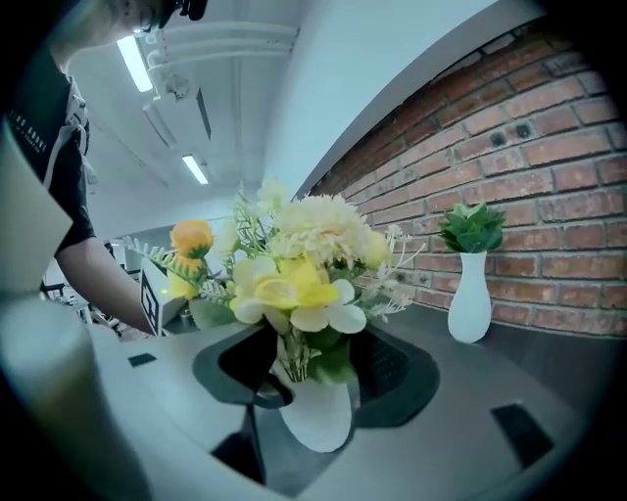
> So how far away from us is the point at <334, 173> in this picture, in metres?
0.829 metres
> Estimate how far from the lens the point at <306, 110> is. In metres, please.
0.721 metres
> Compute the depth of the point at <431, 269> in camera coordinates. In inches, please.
15.7 inches
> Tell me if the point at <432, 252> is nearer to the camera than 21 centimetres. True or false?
false
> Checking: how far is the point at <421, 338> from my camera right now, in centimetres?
28.8 centimetres
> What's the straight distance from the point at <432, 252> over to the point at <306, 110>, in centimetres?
102.1 centimetres
